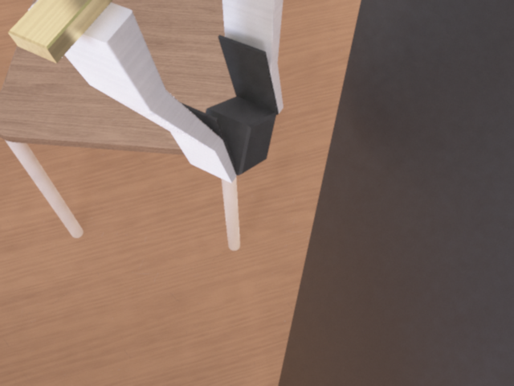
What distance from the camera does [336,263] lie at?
0.323m

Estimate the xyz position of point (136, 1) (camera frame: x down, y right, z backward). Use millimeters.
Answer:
(-371, -232, -1123)

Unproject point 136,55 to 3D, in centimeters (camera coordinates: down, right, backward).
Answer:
(-3.8, -3.3, -16.0)

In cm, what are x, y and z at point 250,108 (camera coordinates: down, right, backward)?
(-3.8, -0.3, -26.3)

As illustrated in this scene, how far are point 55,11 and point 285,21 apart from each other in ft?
5.376

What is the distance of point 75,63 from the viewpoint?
17.6 centimetres

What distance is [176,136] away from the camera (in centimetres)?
23.8

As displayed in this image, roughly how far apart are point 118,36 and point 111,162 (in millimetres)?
1382

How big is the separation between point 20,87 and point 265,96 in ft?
2.914

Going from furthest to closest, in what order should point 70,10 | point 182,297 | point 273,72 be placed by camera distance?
point 182,297
point 273,72
point 70,10

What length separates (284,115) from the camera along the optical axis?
155.8 centimetres

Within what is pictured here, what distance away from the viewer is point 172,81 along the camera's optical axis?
1.033 metres

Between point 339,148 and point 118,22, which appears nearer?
point 118,22

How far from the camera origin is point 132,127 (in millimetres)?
988

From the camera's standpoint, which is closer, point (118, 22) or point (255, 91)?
point (118, 22)

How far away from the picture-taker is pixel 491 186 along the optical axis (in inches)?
5.70

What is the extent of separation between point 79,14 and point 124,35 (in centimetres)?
1.2

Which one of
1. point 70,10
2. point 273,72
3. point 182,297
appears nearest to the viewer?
point 70,10

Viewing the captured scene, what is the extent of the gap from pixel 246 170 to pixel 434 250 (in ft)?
0.325

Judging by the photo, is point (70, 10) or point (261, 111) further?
point (261, 111)

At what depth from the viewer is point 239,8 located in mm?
229

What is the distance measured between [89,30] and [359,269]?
17.9 centimetres

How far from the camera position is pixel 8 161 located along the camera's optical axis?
1.489m
